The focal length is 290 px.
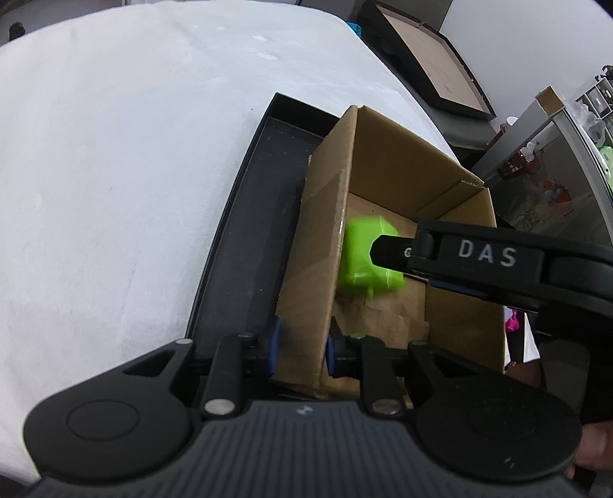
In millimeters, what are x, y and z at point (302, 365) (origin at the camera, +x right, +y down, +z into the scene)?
(0, 50, 122)

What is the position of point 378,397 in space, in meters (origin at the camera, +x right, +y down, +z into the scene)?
(0.019, 0.035, 0.063)

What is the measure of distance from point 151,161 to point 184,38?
0.240 metres

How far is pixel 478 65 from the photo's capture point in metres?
0.634

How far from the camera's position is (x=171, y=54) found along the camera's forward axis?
27.2 cm

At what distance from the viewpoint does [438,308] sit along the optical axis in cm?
22.7

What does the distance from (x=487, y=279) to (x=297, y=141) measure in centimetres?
24.9

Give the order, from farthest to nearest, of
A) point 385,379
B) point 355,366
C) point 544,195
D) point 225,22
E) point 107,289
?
point 544,195, point 225,22, point 107,289, point 355,366, point 385,379

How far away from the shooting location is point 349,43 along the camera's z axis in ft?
1.417

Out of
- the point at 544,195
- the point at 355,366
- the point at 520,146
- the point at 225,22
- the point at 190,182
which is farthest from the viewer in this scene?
the point at 544,195

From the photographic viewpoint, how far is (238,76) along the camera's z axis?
0.970 feet

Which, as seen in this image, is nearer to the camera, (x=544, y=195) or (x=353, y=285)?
(x=353, y=285)

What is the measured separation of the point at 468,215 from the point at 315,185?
5.70 inches

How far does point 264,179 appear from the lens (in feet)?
0.818

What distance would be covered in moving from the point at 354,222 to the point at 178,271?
133 mm

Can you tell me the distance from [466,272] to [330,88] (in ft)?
1.187

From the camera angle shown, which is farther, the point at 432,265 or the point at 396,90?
the point at 396,90

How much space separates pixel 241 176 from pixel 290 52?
10.96 inches

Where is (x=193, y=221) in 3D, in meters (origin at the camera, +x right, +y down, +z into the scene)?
(-0.086, -0.026, 0.212)

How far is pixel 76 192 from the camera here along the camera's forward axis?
17.8cm

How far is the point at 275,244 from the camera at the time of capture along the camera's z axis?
0.232 metres

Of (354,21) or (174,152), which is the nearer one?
(174,152)

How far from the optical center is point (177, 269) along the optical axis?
195 mm
